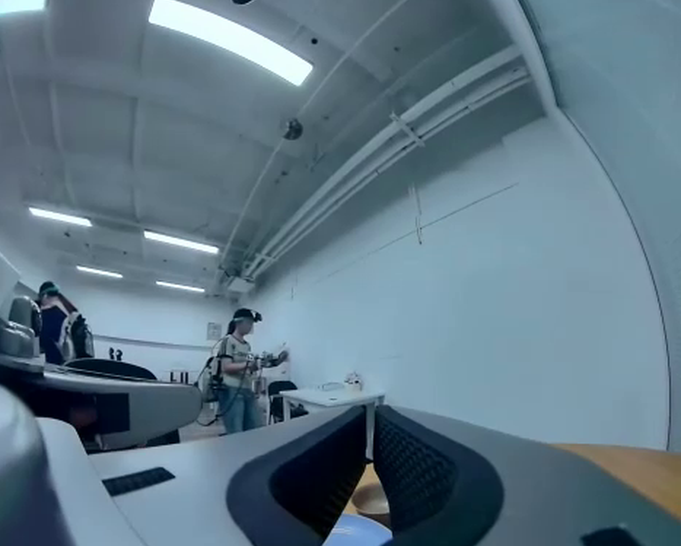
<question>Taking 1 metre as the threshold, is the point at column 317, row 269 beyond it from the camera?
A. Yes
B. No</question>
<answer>A</answer>
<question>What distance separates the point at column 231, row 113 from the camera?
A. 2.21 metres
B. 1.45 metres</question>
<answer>A</answer>
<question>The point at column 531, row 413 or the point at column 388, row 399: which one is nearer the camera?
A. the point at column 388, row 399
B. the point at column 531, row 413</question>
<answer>B</answer>
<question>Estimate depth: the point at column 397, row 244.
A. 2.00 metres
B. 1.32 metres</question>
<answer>A</answer>
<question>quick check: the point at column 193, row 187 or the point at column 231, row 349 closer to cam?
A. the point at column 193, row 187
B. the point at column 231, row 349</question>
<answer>B</answer>
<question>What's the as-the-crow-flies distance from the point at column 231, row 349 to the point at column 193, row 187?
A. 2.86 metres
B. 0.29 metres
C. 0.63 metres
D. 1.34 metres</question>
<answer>A</answer>
